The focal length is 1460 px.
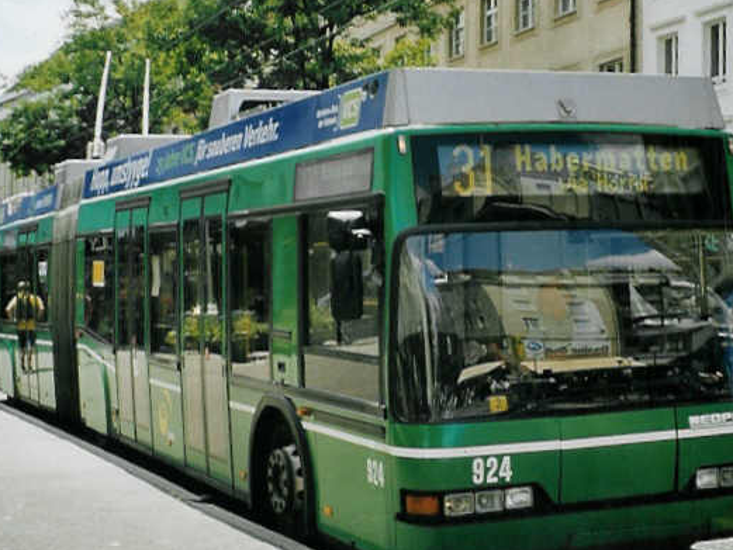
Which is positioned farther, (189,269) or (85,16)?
(85,16)

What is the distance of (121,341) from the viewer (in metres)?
12.7

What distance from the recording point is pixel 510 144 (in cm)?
703

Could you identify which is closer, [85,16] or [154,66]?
[154,66]

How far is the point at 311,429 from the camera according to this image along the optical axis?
316 inches

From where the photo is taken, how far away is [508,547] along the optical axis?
673 centimetres

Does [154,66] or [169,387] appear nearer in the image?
[169,387]

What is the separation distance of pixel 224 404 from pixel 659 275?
365 cm

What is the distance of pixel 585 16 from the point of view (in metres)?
34.2

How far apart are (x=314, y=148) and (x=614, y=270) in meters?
1.99

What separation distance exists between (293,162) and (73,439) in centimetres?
744

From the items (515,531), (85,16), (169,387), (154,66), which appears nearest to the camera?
(515,531)

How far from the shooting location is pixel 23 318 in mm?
17887

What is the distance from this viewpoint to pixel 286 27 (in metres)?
32.8

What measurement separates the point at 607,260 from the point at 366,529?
1.79 metres

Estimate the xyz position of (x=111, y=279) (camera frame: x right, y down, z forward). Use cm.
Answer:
(-225, 4, 1300)

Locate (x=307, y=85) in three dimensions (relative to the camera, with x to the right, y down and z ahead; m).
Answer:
(-1.34, -4.30, 33.07)

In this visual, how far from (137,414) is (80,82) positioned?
34718 millimetres

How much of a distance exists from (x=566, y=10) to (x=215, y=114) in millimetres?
24890

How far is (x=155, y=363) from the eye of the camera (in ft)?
38.0

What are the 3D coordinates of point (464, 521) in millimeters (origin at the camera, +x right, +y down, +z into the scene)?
(449, 1123, 6650)

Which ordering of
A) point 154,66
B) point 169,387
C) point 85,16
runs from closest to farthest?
point 169,387, point 154,66, point 85,16

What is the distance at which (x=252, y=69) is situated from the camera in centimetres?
3373
